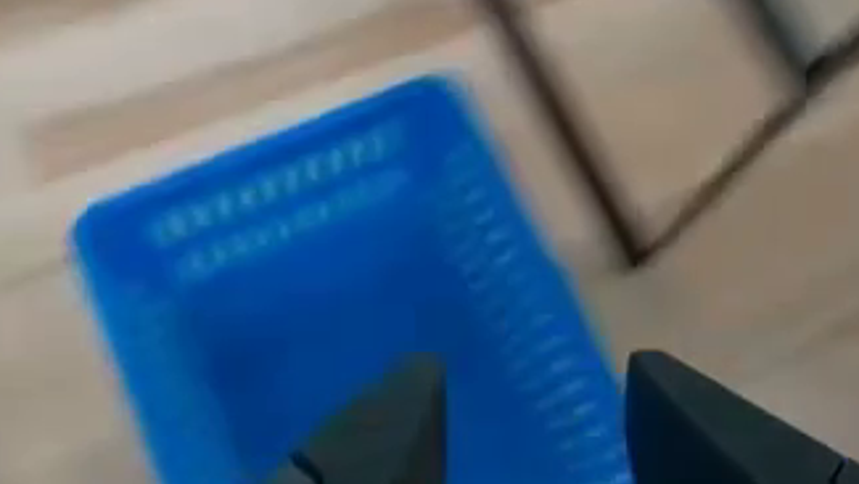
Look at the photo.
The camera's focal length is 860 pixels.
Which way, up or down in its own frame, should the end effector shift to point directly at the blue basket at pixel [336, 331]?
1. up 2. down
2. down
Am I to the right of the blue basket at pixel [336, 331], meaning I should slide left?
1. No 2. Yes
2. Yes
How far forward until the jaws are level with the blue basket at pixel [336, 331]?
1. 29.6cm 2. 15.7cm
2. 15.7cm
